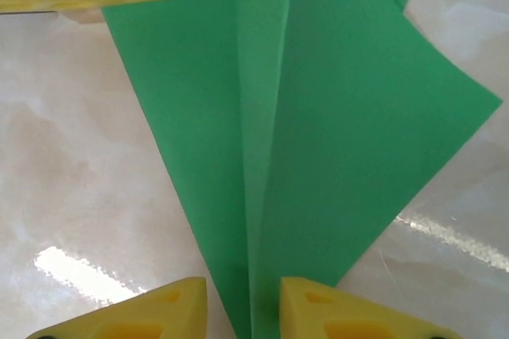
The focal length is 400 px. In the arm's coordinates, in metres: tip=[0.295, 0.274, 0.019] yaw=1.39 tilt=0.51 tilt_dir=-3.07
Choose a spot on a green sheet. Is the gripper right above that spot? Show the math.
Green sheet: at (303, 111)
Going straight down, the gripper lands at: (249, 284)
Offset right in the image ≈ 0.014 m
Offset up in the image ≈ 0.044 m
Image right, in the arm's axes = (cos(yaw), sin(yaw)) = (cos(1.39), sin(1.39)) = (0.180, 0.984)
Image up, in the arm's axes = (-sin(yaw), cos(yaw)) = (-0.984, 0.180)
Move = offset right · image right + offset up · image up = 0.014 · (0.180, 0.984) + 0.044 · (-0.984, 0.180) = (-0.041, 0.022) m
Goal = tip + move = (0.295, 0.274) + (-0.041, 0.022) = (0.254, 0.296) m
Length of the move = √((-0.041)² + 0.022²) = 0.047 m
Lined up (within 0.02 m)? 0.047 ≥ 0.02, so no
